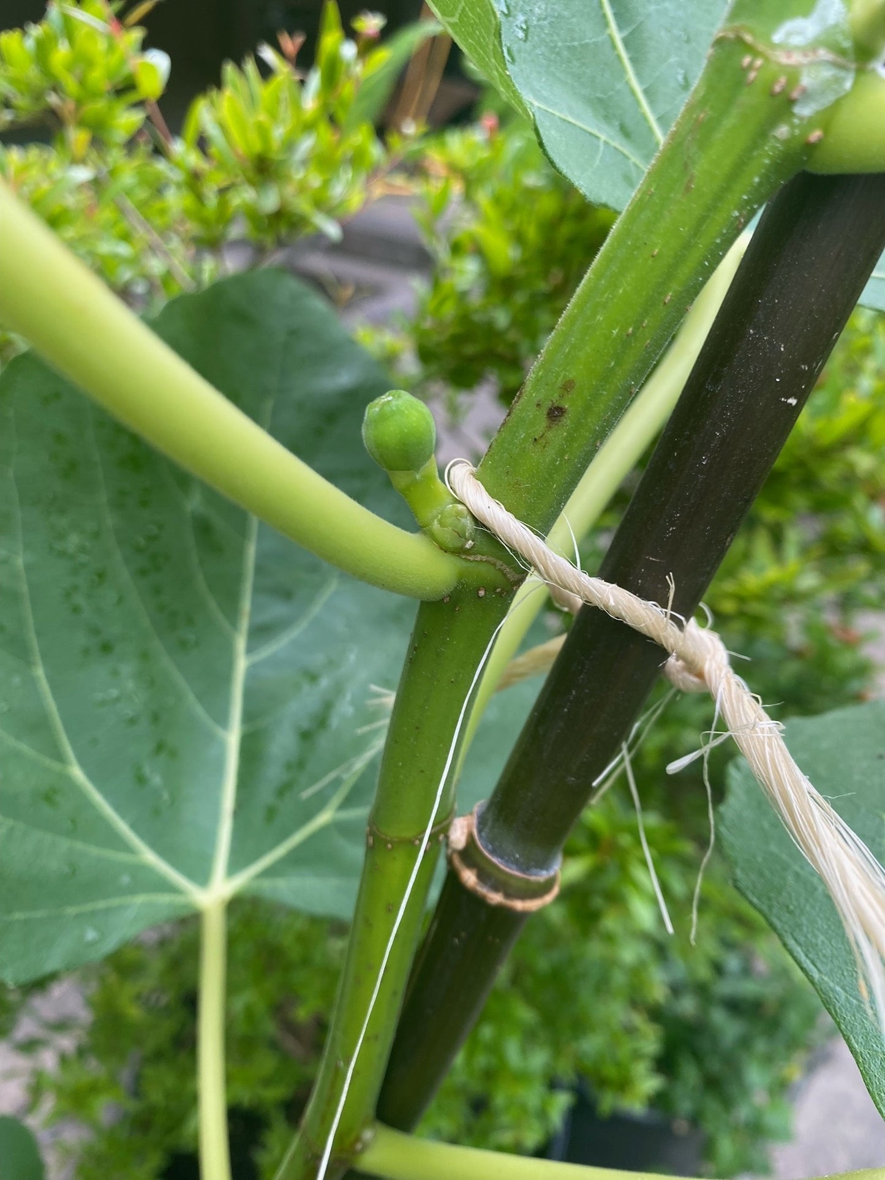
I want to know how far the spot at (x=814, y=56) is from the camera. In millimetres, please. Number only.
157
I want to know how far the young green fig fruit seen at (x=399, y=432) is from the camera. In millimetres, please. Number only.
168
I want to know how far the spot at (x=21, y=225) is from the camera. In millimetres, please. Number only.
128
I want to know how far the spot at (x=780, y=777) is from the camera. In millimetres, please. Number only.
200
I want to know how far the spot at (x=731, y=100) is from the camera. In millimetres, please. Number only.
165
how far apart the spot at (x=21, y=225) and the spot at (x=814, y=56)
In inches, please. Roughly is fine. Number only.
4
